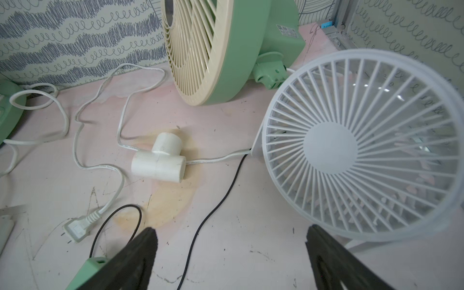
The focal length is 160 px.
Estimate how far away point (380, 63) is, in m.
0.093
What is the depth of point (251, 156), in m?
0.226
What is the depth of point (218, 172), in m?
0.223
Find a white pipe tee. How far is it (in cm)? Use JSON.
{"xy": [161, 161], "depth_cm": 20.1}
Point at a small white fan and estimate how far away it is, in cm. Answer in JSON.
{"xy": [363, 142], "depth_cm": 10.5}
